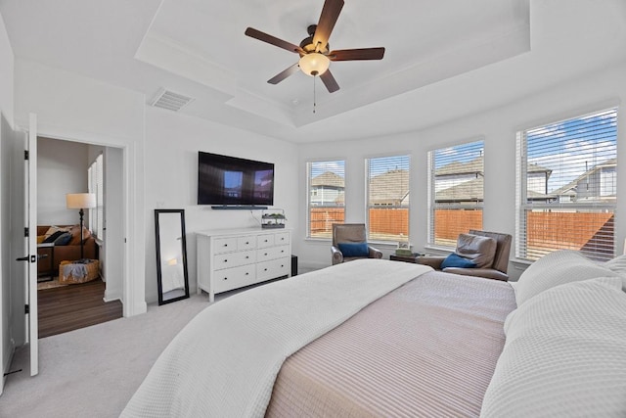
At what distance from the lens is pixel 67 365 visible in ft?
6.94

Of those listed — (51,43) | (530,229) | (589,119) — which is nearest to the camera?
(51,43)

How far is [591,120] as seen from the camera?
2746mm

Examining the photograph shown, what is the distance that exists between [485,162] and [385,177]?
1582 mm

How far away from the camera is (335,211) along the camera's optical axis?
17.5ft

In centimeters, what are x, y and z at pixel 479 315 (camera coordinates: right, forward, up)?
(82, 134, -53)

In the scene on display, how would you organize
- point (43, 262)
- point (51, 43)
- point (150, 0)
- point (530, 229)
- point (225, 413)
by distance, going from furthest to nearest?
point (43, 262) → point (530, 229) → point (51, 43) → point (150, 0) → point (225, 413)

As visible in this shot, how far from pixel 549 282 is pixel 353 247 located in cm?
307

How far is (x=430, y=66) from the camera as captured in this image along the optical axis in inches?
112

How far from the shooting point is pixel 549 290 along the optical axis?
3.75 ft

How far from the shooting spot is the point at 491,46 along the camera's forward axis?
96.7 inches

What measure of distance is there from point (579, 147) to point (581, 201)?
1.84 feet

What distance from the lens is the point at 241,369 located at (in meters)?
0.97

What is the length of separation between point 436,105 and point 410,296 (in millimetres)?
2712

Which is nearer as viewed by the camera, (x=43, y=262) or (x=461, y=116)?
(x=461, y=116)

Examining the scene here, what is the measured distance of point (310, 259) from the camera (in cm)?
539

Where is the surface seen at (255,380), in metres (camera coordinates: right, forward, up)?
(-0.19, 0.91, -0.57)

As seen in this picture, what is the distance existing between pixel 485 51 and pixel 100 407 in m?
4.03

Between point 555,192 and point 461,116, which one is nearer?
point 555,192

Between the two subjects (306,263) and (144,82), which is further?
(306,263)

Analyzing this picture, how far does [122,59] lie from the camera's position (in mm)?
2426

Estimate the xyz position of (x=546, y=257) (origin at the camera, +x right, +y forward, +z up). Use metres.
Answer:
(1.46, 1.70, -0.31)

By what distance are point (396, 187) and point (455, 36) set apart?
2606mm
